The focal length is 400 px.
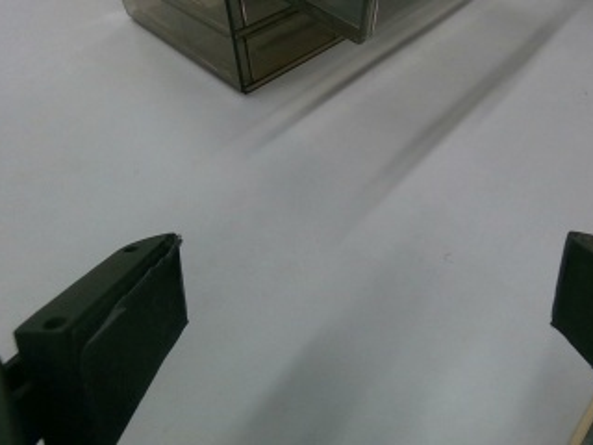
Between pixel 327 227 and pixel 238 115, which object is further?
pixel 238 115

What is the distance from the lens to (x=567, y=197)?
0.189m

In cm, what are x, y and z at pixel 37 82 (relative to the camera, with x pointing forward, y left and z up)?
(25.8, 15.9, 8.6)

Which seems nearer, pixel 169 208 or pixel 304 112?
pixel 169 208

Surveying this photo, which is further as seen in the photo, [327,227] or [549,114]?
[549,114]

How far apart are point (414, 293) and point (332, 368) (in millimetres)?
46

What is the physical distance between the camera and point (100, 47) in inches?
10.98

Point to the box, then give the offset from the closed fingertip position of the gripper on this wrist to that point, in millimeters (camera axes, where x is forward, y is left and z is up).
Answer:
[245,43], offset (109, 47, 104)

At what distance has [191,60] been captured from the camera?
26.6 cm

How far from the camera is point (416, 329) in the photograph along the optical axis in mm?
155

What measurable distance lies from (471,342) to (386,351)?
0.034 metres

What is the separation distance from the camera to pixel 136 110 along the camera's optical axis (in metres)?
0.239

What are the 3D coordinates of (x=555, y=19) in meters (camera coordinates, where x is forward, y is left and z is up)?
(0.288, -0.196, 0.154)

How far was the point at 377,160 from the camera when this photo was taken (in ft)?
0.685

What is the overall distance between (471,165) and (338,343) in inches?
4.68

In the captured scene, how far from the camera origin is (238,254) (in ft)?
0.587

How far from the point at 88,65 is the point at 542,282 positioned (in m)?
0.289

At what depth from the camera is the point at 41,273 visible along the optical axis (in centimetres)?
17.8
